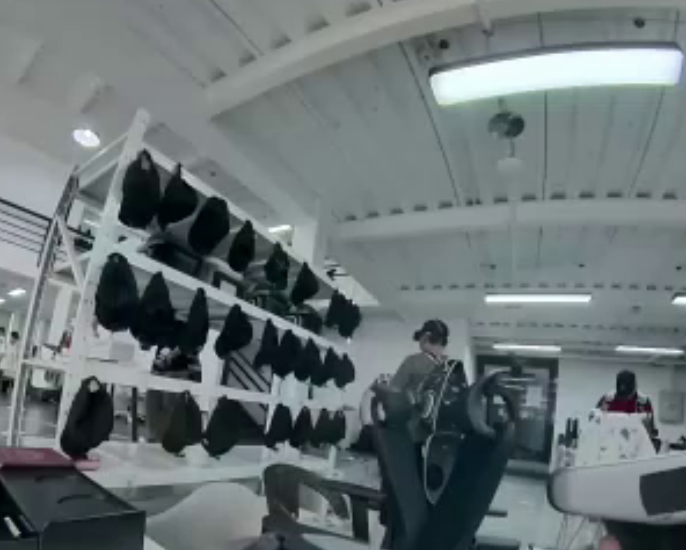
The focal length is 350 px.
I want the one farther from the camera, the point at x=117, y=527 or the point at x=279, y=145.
The point at x=279, y=145
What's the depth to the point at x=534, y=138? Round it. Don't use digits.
Two hundred thirty-eight centimetres
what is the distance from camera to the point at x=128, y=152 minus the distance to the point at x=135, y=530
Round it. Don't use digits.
Eighty-two centimetres
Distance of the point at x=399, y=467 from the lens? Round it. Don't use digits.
One hundred fifteen centimetres
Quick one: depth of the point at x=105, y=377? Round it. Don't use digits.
Ninety-one centimetres
